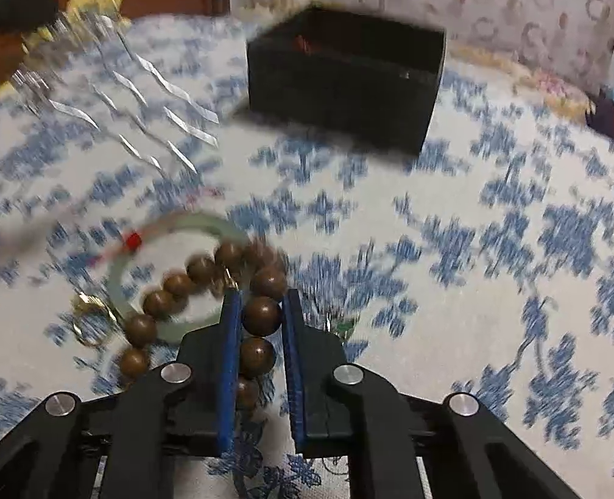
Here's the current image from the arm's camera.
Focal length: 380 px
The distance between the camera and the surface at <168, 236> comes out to 183 mm.
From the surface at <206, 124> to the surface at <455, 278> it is 191 mm.
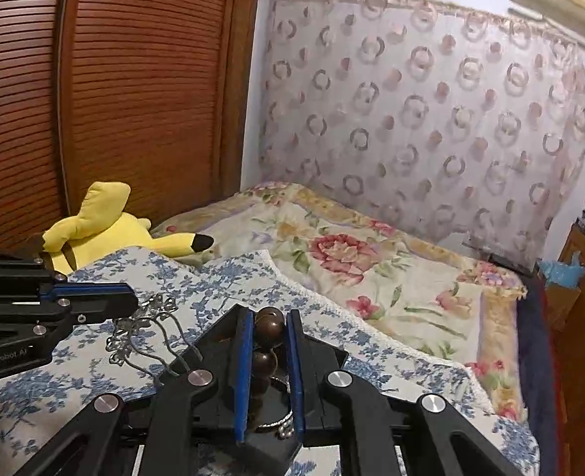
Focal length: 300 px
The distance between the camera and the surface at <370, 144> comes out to 1900 mm.
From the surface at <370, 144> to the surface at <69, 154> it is 1718 mm.
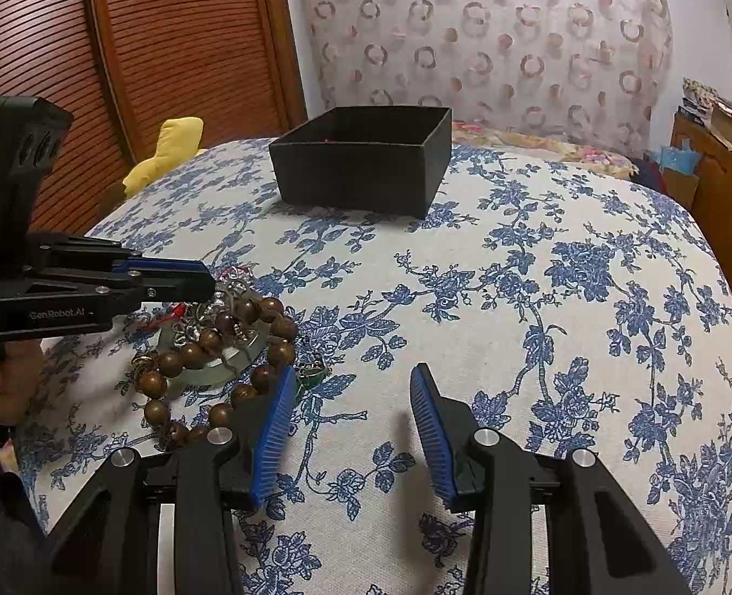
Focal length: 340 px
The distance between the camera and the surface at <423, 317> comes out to 173 mm.
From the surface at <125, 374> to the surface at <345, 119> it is 314 mm.
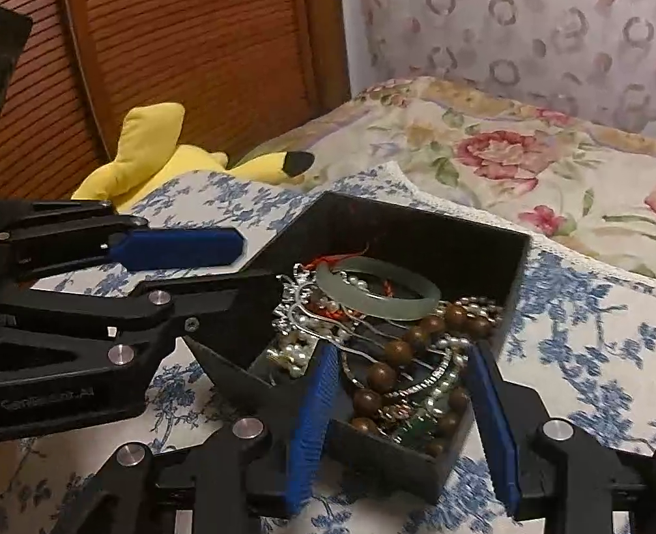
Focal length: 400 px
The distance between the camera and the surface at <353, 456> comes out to 150 mm.
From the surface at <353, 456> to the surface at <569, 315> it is 152 mm.
